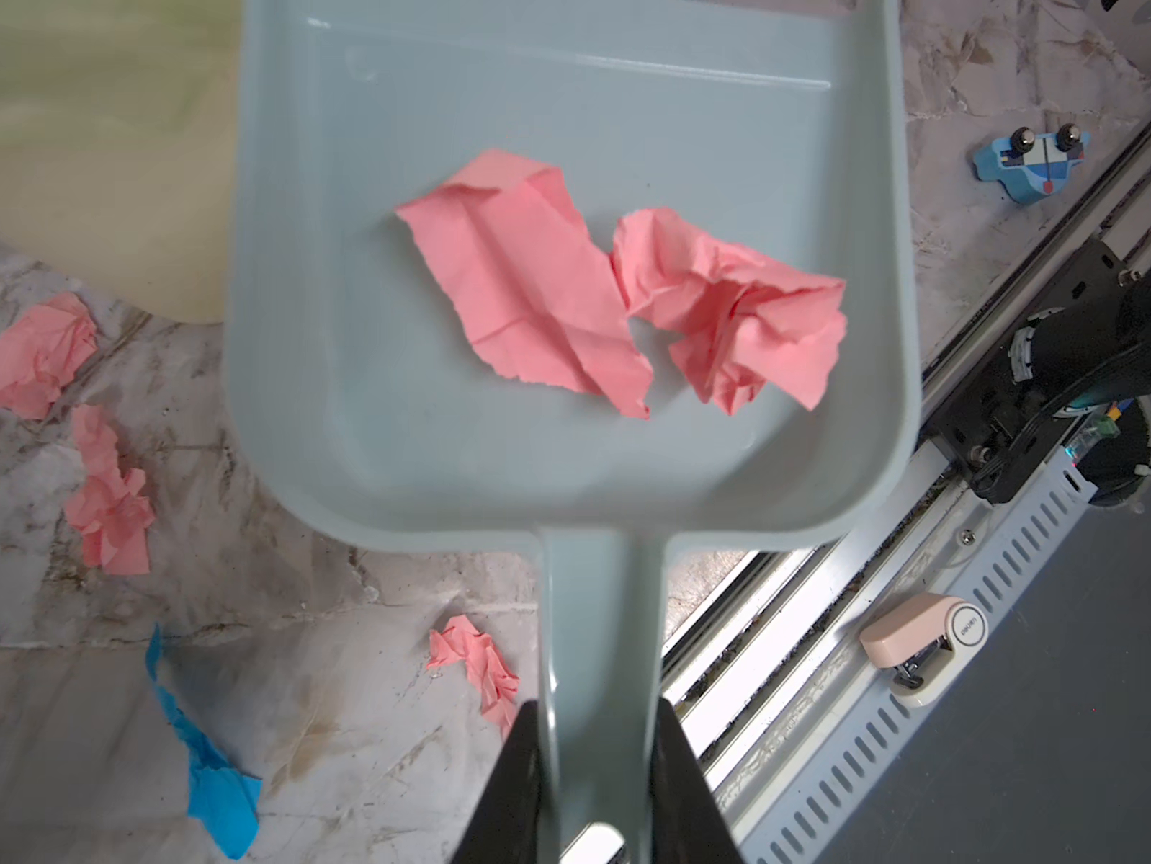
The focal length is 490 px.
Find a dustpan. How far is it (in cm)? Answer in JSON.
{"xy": [721, 112], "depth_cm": 10.6}
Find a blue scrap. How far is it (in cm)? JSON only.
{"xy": [226, 790], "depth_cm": 24.1}
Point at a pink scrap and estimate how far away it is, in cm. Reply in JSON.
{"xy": [111, 514], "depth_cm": 25.4}
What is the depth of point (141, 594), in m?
0.258
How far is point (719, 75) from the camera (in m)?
0.106
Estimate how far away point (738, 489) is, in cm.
10.4
